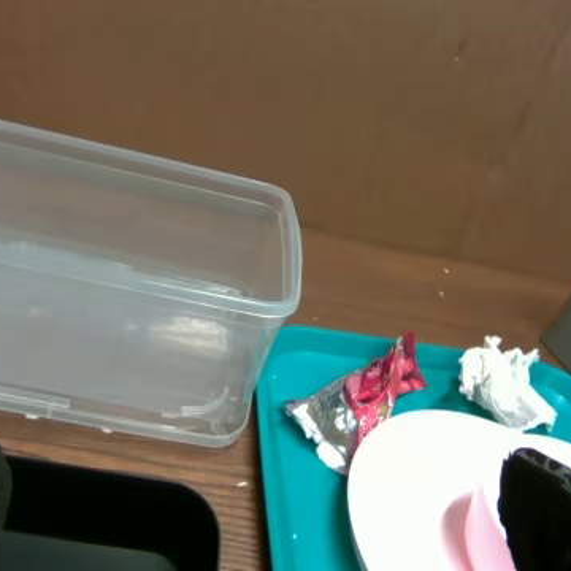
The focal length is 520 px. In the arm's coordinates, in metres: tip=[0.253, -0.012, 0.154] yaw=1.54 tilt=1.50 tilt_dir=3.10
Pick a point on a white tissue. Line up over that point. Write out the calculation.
White tissue: pixel (497, 387)
Going straight down, the gripper lands: below the image
Error right in the image ≈ 0.207 m
Error up in the image ≈ 0.216 m
Image right, in the arm's axes = (cos(yaw), sin(yaw)) = (cos(1.54), sin(1.54)) = (0.031, 1.000)
Image up, in the arm's axes = (-sin(yaw), cos(yaw)) = (-1.000, 0.031)
Move = error right × image right + error up × image up = 0.207 × (0.031, 1.000) + 0.216 × (-1.000, 0.031) = (-0.210, 0.214) m
New position = tip + move = (0.253, -0.012) + (-0.210, 0.214) = (0.043, 0.202) m
Length of the move = √((-0.210)² + 0.214²) = 0.300 m
Already lined up (within 0.02 m)? 0.300 ≥ 0.02, so no
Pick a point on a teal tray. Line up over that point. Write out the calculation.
Teal tray: pixel (316, 354)
Going straight down, the gripper lands: below the image
Error right in the image ≈ 0.087 m
Error up in the image ≈ 0.261 m
Image right, in the arm's axes = (cos(yaw), sin(yaw)) = (cos(1.54), sin(1.54)) = (0.031, 1.000)
Image up, in the arm's axes = (-sin(yaw), cos(yaw)) = (-1.000, 0.031)
Move = error right × image right + error up × image up = 0.087 × (0.031, 1.000) + 0.261 × (-1.000, 0.031) = (-0.258, 0.095) m
New position = tip + move = (0.253, -0.012) + (-0.258, 0.095) = (-0.005, 0.083) m
Length of the move = √((-0.258)² + 0.095²) = 0.275 m
Already lined up (within 0.02 m)? 0.275 ≥ 0.02, so no
